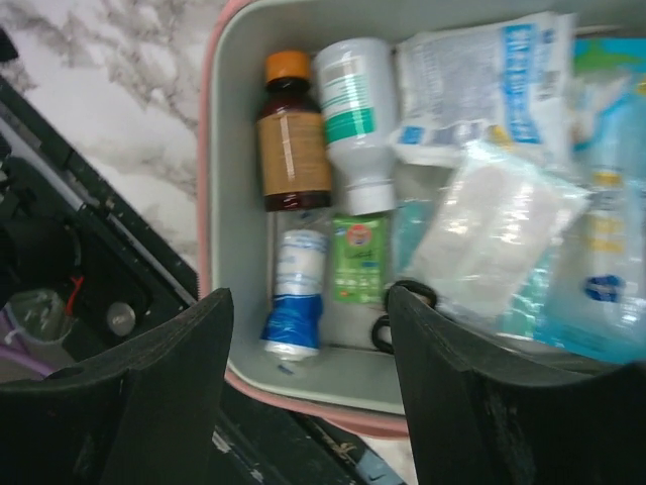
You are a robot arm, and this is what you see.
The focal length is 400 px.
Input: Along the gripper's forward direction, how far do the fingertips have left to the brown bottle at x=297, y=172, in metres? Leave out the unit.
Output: 0.110
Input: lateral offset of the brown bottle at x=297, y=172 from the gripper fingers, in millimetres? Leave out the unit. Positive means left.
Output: +11
